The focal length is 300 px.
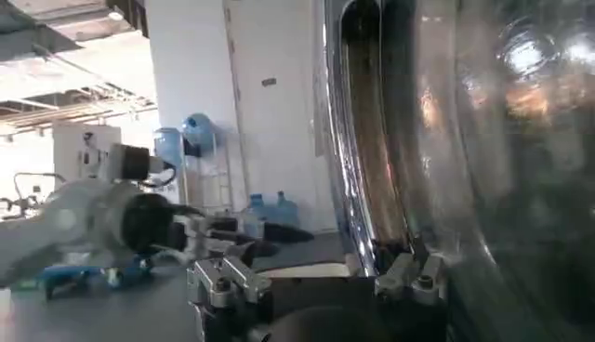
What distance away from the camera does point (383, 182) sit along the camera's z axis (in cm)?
19.4

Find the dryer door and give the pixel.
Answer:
(456,139)
